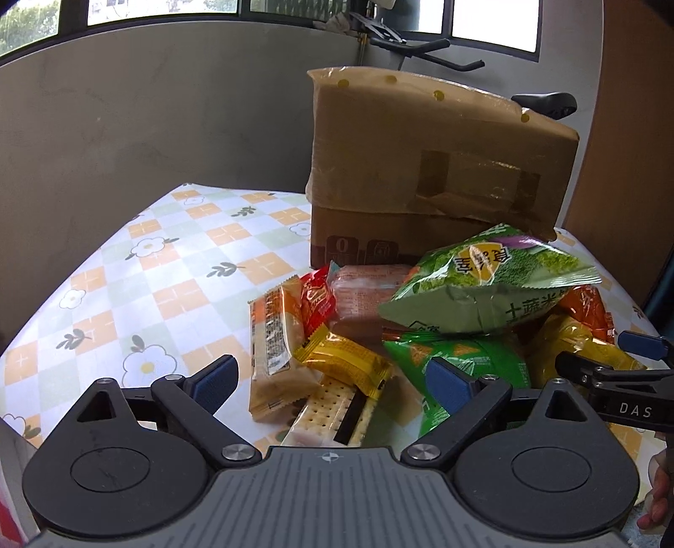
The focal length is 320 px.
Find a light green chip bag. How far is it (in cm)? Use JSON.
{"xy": [490, 282], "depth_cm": 18.4}
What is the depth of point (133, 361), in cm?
24.3
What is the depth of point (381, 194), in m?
0.305
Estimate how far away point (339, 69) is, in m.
0.243
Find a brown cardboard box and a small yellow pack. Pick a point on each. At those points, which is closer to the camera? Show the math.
Brown cardboard box: at (420, 162), depth ~ 27.9 cm
Small yellow pack: at (328, 353), depth ~ 23.2 cm
Compare the depths: 23.2 < 27.9
Answer: small yellow pack
